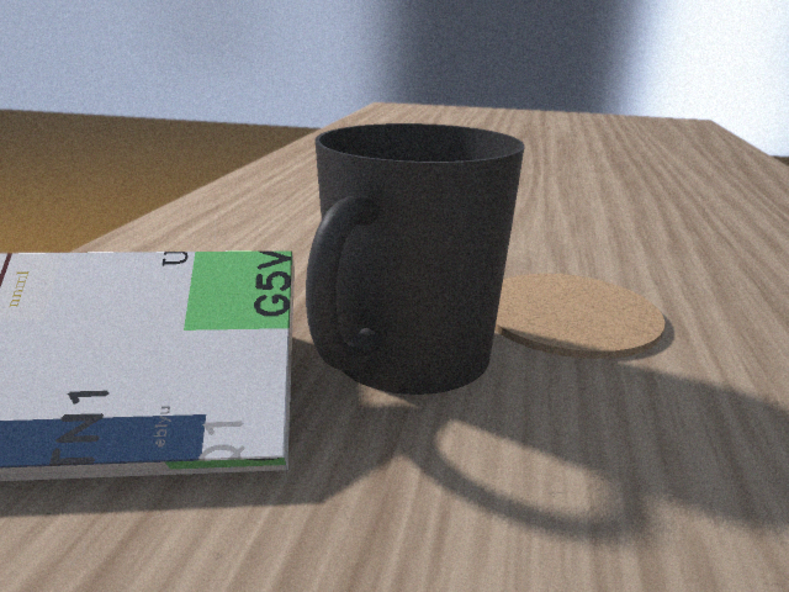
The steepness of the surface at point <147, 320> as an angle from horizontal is 32°.
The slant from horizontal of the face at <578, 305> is 0°.
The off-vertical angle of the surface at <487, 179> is 3°.
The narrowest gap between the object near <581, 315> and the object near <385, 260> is 0.4in.
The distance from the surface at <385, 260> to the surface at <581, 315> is 5.2in.
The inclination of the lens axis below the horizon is 24°.
